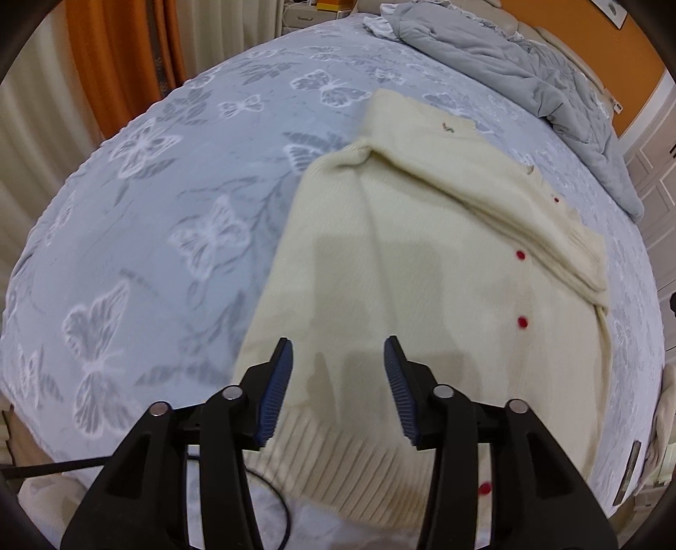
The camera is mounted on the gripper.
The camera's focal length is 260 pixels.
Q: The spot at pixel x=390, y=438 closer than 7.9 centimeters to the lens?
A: No.
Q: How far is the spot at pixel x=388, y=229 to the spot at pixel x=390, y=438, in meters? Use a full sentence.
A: The segment joining the spot at pixel x=388, y=229 and the spot at pixel x=390, y=438 has a length of 0.169 meters.
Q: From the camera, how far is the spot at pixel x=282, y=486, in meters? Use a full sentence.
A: The spot at pixel x=282, y=486 has a depth from the camera of 0.123 meters.
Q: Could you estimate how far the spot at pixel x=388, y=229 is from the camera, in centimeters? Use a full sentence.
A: The depth of the spot at pixel x=388, y=229 is 22.6 centimeters.
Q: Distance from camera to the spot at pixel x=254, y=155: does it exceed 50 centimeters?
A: No.
